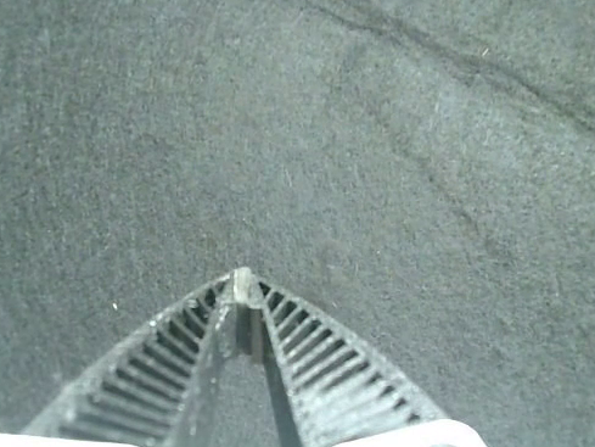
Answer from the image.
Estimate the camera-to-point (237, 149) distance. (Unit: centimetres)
About 17cm.
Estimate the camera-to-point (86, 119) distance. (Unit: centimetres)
About 17cm.
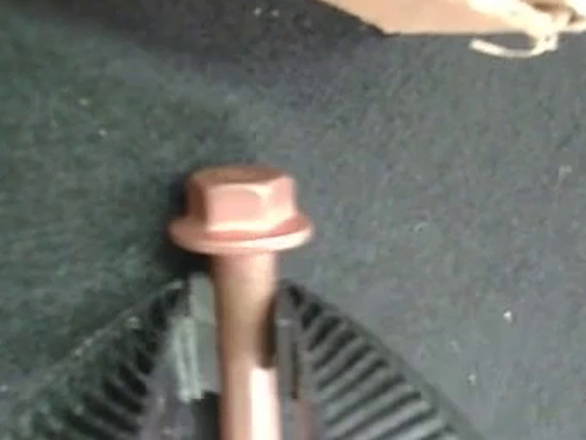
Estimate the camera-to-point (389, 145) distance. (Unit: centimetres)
About 15cm.
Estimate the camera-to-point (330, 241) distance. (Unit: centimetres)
About 15cm.
